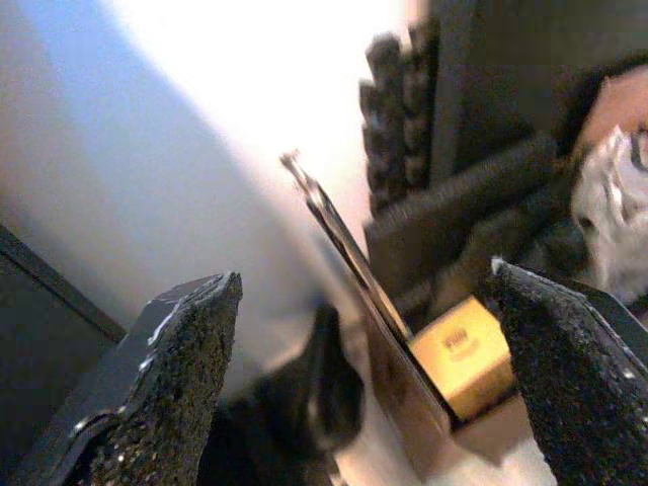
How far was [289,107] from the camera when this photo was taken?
1.395 ft

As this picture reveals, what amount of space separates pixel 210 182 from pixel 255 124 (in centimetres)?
8.1

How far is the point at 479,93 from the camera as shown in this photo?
36.7cm

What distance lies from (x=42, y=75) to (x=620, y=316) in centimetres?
37.9

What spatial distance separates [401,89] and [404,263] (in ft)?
0.618

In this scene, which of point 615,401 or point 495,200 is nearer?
point 615,401

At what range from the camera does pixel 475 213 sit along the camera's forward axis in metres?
0.431

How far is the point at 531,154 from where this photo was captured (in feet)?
1.373

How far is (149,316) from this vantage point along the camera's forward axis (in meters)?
0.075

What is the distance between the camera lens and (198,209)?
0.459 m

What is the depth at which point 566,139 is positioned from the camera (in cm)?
46.7

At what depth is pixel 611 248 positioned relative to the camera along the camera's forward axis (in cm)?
47.2

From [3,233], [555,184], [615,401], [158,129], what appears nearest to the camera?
[615,401]

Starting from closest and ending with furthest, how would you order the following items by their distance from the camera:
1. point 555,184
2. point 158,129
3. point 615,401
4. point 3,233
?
1. point 615,401
2. point 3,233
3. point 158,129
4. point 555,184

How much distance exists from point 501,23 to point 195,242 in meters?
0.380

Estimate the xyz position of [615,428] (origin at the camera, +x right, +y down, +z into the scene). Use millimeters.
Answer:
(43, 28, 61)

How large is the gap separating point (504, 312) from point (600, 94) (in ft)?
1.435

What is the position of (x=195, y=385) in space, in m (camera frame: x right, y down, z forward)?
(-0.025, 0.027, 0.079)

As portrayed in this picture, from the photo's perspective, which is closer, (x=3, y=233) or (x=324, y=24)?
(x=3, y=233)

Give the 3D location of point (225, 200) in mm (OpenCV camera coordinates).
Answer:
(-116, -47, 470)

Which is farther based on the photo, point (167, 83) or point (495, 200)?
point (495, 200)

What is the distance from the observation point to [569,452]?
0.244 feet

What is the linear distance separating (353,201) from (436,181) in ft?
0.475
